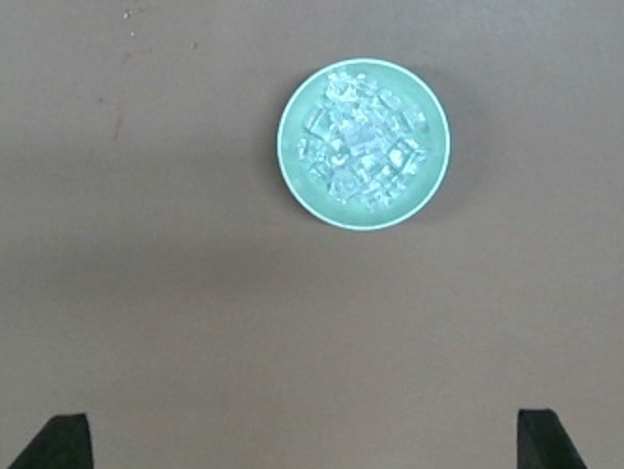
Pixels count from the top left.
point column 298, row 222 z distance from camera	0.628 meters
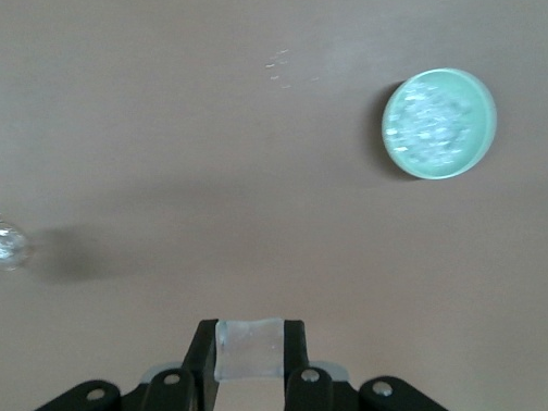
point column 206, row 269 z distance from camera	0.601 meters
